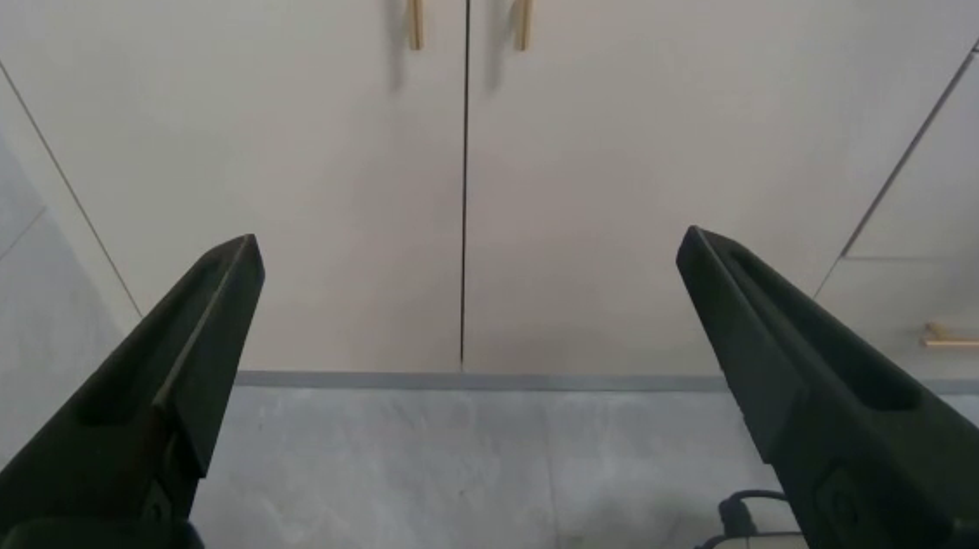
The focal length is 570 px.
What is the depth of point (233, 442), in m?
0.776
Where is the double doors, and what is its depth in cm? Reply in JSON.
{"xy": [609, 182], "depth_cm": 52.1}
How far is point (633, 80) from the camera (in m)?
0.450
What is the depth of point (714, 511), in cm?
70.3
